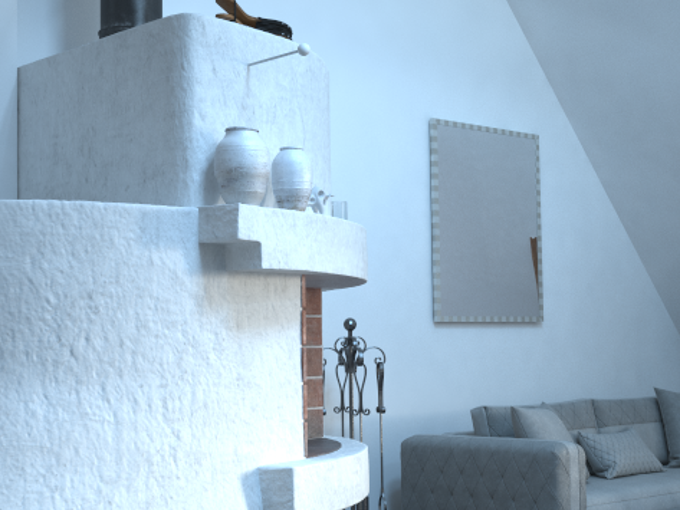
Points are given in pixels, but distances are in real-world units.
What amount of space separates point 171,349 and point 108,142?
95cm

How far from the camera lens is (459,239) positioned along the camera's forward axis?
7.50 m

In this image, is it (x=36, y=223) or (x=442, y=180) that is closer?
(x=36, y=223)

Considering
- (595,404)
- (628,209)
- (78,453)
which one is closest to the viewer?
(78,453)

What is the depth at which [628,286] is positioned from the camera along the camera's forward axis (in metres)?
8.66

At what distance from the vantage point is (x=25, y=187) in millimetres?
5428

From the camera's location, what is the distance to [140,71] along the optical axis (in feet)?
15.8

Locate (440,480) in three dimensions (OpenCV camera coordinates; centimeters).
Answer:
(52, 116, 654)

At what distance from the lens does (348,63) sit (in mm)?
7043

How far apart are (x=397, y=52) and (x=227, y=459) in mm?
3402

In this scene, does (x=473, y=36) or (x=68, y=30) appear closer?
(x=68, y=30)

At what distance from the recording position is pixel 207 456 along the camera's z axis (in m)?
4.50

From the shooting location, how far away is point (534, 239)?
26.1ft

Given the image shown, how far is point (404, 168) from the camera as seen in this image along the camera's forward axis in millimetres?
7279

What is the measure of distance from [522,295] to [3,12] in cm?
371

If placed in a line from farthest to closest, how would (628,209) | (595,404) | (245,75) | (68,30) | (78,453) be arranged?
(628,209) > (595,404) > (68,30) > (245,75) > (78,453)

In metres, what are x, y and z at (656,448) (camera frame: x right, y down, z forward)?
(1.89, 1.16, 7.54)

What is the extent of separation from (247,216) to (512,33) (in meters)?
3.97

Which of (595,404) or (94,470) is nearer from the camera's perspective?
(94,470)

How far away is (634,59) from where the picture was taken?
7.69 meters

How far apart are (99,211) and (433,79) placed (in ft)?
11.6

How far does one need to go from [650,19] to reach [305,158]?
3.45 metres

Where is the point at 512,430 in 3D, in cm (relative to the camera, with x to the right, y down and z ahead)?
(92, 94, 676)
